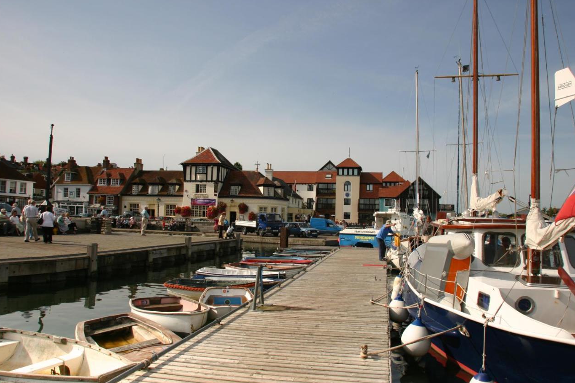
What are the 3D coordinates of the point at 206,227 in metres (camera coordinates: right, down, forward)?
(-9.06, 4.09, 46.85)

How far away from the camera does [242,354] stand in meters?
7.03

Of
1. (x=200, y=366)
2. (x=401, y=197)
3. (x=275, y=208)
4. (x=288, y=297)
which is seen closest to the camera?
(x=200, y=366)

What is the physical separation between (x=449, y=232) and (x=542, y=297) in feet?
11.4

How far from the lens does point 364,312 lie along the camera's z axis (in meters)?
10.3

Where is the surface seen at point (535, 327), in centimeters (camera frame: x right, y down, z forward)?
(417, 228, 702)

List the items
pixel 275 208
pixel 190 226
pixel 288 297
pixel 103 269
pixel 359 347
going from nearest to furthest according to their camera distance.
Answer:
pixel 359 347, pixel 288 297, pixel 103 269, pixel 190 226, pixel 275 208

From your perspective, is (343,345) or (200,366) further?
(343,345)

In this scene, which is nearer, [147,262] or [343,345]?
[343,345]

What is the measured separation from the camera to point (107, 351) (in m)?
7.24

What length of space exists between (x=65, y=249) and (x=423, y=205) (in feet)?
207

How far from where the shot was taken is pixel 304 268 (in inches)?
702

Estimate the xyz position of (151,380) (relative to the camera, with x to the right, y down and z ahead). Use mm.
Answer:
(-1934, 2673, 5912)

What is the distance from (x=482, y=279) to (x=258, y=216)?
132 ft

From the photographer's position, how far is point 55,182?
62.9 m

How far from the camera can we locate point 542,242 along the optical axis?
7771mm

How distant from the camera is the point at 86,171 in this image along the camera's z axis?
63.3 m

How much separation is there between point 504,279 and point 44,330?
1169cm

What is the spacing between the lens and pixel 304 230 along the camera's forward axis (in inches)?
1645

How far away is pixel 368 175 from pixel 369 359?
72.4 metres

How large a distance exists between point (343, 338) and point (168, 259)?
19560 mm

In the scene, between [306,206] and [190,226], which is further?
[306,206]

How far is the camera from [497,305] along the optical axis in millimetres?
7852
